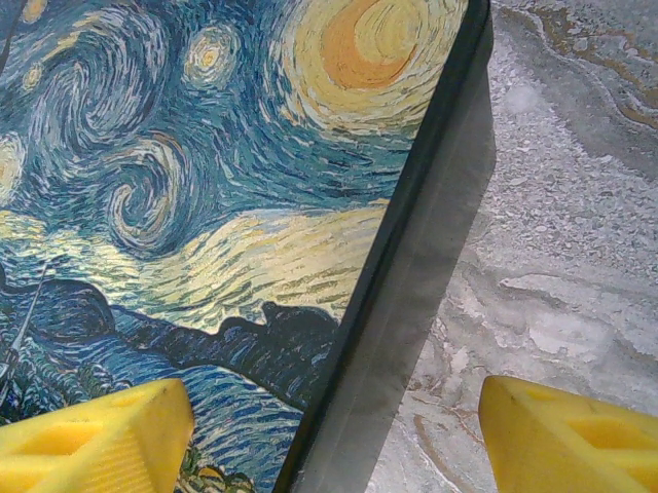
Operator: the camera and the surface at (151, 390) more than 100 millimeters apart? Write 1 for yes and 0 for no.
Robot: 0
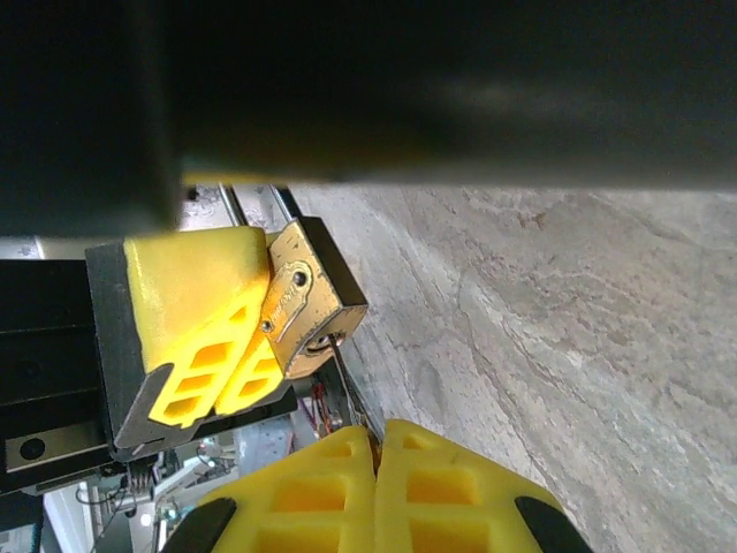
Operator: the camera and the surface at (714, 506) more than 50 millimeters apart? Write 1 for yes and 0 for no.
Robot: 1
